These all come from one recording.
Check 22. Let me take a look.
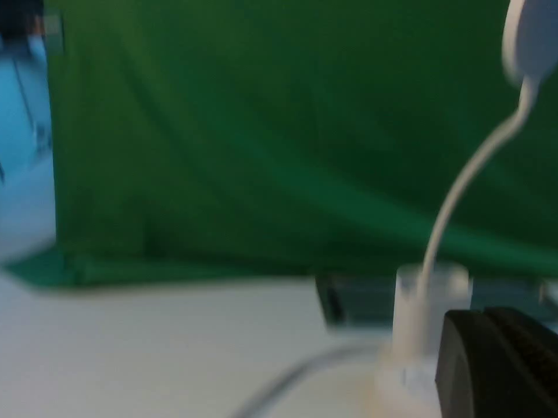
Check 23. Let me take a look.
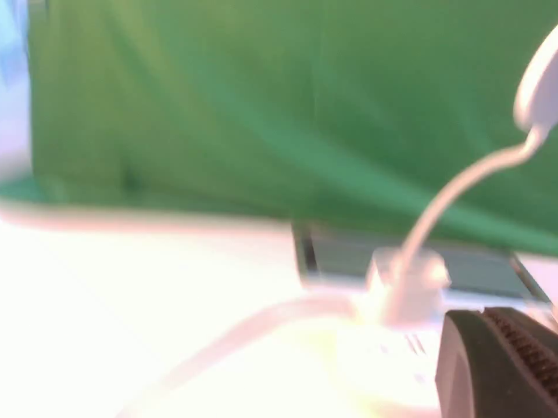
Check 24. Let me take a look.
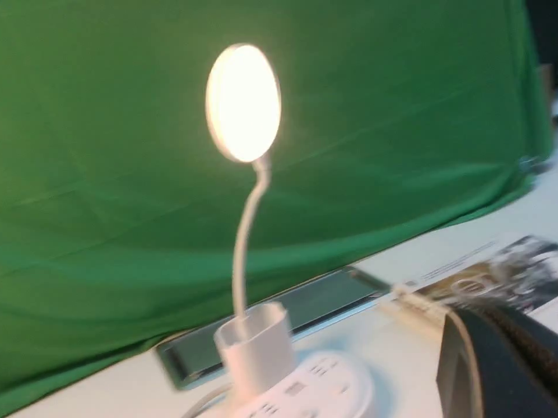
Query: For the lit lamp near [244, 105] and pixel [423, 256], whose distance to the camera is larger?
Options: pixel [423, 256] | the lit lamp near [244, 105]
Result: pixel [423, 256]
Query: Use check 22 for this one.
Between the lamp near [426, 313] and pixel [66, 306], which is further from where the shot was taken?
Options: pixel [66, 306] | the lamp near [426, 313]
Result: pixel [66, 306]
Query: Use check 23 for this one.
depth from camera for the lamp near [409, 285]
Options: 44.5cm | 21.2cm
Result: 44.5cm
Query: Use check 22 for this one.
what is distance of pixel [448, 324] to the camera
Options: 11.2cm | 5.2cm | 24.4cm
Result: 11.2cm
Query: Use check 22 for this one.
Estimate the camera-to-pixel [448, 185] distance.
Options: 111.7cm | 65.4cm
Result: 65.4cm
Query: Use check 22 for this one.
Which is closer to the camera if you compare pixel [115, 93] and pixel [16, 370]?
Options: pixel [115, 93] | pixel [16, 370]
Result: pixel [16, 370]
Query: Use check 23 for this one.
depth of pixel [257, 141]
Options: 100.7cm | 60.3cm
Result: 60.3cm
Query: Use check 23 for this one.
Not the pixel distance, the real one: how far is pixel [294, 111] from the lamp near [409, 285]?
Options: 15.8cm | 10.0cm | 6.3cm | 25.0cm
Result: 25.0cm
